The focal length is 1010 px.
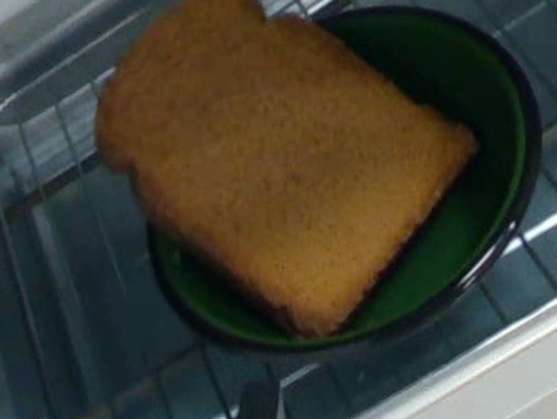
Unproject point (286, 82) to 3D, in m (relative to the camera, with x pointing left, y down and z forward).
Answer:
(-0.003, -0.053, 0.424)

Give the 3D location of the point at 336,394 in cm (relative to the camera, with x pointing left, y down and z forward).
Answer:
(-2.6, 8.3, 44.7)

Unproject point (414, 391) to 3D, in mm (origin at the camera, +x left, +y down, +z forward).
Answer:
(-51, 69, 374)

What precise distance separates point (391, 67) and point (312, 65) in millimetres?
39

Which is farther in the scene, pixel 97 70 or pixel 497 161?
pixel 97 70

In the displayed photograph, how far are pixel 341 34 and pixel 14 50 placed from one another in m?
0.266

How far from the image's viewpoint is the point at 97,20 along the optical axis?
63.2 cm

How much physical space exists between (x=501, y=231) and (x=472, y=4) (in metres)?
0.213

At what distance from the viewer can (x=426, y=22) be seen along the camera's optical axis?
0.425 m

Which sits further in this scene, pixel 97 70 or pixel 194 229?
pixel 97 70

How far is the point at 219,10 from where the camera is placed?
16.95 inches

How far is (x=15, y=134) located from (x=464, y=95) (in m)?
0.308

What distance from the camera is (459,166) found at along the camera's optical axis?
1.373ft

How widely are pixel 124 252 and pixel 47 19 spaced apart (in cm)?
17.0

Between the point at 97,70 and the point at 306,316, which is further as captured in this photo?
the point at 97,70

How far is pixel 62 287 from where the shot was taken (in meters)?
0.547

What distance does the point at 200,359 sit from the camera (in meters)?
0.491

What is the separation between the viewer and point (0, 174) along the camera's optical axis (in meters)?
0.601

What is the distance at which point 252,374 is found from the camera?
47.2 centimetres

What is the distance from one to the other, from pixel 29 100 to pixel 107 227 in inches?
4.57

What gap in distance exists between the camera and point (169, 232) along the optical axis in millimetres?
425
